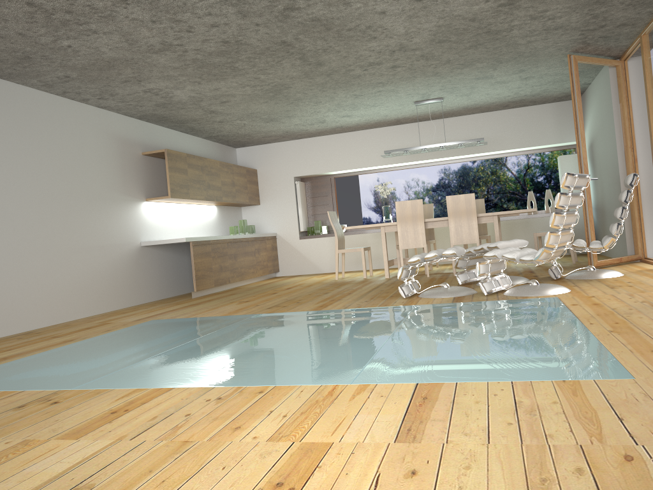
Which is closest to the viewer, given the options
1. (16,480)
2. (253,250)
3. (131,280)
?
(16,480)

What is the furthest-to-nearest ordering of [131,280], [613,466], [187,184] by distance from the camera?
[187,184], [131,280], [613,466]

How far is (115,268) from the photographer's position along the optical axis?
684 cm

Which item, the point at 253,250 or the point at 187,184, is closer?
the point at 187,184

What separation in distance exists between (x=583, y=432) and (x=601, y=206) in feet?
17.7

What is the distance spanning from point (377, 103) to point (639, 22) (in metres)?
3.38

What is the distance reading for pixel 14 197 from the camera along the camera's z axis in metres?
5.48

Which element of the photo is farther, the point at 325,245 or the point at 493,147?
the point at 325,245

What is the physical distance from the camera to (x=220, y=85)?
6354 millimetres

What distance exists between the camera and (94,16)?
4253mm

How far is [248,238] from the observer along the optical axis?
9.17 meters

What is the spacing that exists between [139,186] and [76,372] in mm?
4597

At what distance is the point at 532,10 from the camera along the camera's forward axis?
495cm

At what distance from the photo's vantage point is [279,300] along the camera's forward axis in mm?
6187

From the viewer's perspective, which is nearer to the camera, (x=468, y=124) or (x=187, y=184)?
(x=187, y=184)

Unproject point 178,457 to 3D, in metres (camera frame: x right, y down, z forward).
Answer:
(-0.46, 0.71, 1.76)

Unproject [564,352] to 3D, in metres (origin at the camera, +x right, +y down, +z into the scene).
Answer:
(1.11, 0.58, 2.64)

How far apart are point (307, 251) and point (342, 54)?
5.07 meters

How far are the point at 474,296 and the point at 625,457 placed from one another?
3.55 meters

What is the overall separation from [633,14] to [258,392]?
16.6ft

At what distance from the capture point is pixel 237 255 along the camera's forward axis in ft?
28.6

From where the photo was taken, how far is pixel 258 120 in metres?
8.35

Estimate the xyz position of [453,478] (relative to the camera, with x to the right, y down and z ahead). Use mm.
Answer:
(323, 635, 1435)
